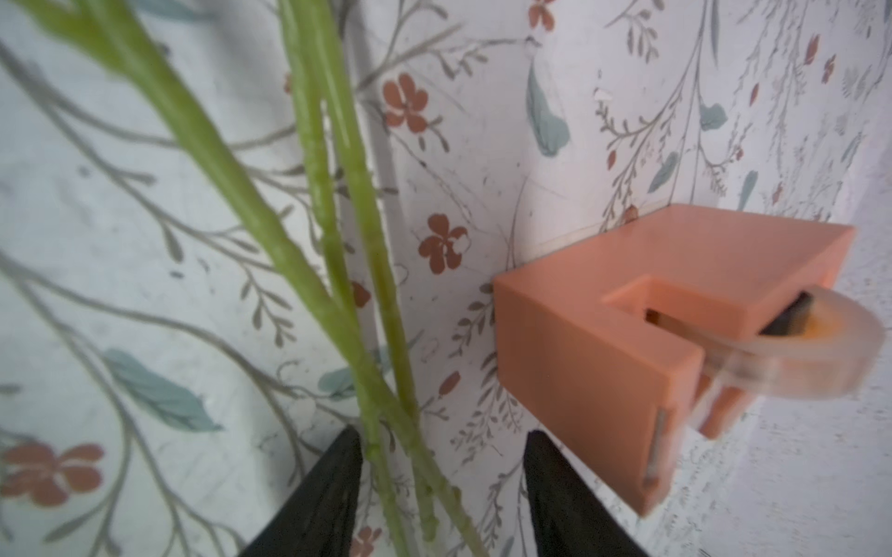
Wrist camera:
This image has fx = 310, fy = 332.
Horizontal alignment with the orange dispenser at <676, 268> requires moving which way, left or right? right
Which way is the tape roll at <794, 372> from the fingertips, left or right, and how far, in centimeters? right by 9.3
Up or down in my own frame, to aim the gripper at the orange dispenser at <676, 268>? up
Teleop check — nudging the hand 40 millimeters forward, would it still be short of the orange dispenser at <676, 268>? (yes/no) No
